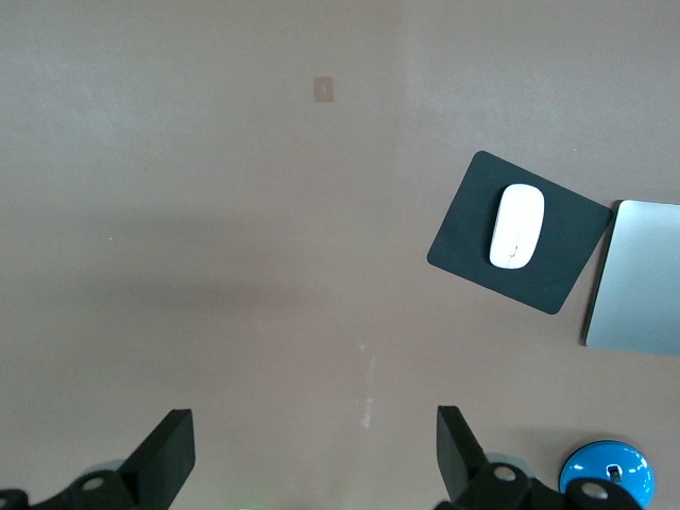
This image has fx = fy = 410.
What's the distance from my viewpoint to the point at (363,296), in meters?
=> 0.577 m
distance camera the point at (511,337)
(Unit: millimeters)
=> 592 mm
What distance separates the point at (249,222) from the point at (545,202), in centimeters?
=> 39.6 cm
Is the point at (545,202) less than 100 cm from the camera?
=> Yes
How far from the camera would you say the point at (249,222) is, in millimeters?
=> 551 mm
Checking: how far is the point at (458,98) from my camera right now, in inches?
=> 20.2 in
